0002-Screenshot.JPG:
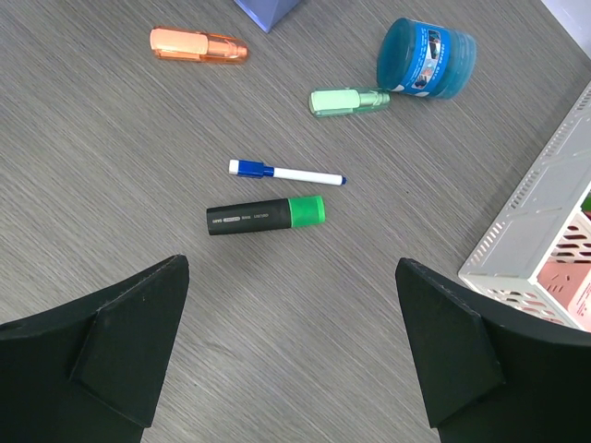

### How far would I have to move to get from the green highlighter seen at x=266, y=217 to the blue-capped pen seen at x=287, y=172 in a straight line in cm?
Approximately 4.9 cm

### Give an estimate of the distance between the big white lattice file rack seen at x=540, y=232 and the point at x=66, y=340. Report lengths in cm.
Approximately 36.3 cm

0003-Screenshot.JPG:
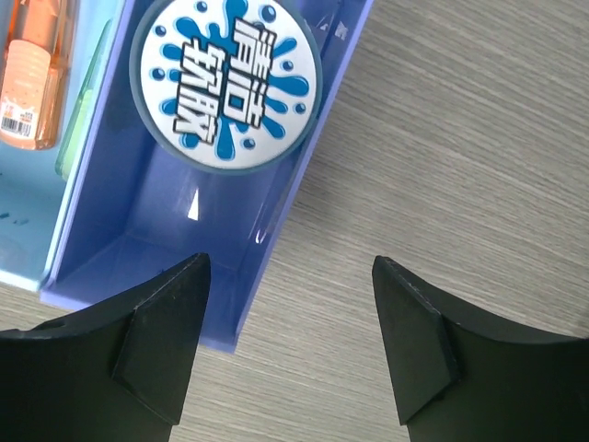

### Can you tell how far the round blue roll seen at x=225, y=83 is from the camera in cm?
Approximately 11.5 cm

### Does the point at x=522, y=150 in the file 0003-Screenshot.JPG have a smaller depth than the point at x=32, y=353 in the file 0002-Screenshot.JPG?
No

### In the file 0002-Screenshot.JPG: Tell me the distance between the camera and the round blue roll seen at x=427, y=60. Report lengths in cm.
Approximately 32.4 cm

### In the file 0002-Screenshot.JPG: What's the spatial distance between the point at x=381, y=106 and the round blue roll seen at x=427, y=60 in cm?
Approximately 6.2 cm

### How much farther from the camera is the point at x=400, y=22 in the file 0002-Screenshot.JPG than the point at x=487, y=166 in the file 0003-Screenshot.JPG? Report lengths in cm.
12.7 cm

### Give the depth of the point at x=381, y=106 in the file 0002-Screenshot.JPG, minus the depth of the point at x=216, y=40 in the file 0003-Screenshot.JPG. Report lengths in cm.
25.9 cm

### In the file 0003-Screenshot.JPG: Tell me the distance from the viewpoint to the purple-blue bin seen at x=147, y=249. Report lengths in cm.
Approximately 19.3 cm

